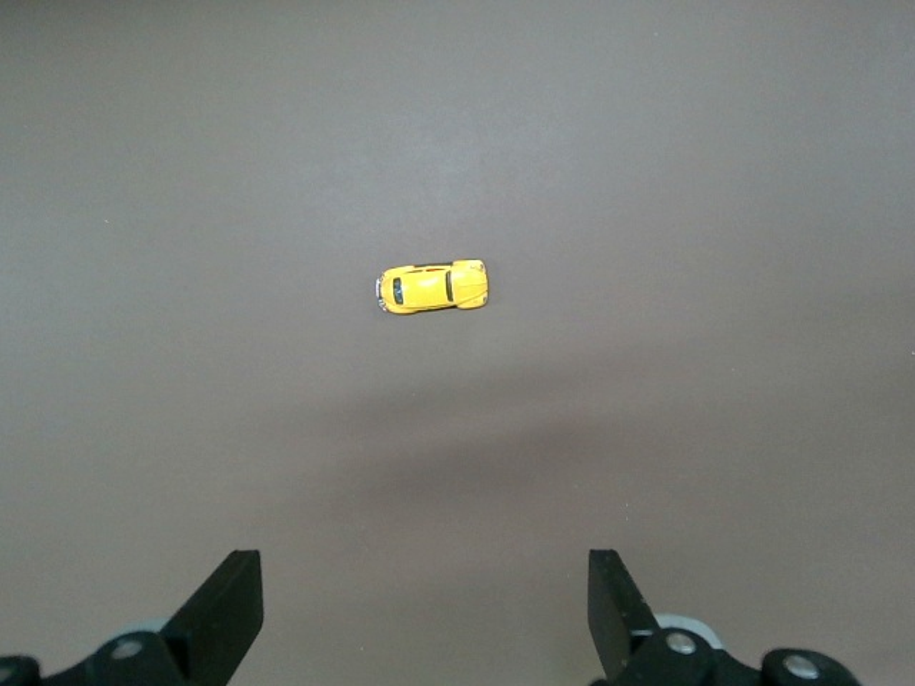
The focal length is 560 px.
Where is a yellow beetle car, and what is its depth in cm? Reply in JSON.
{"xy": [408, 289], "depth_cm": 53.4}
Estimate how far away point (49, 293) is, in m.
0.561
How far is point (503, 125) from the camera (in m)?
0.539
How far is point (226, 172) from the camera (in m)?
0.543
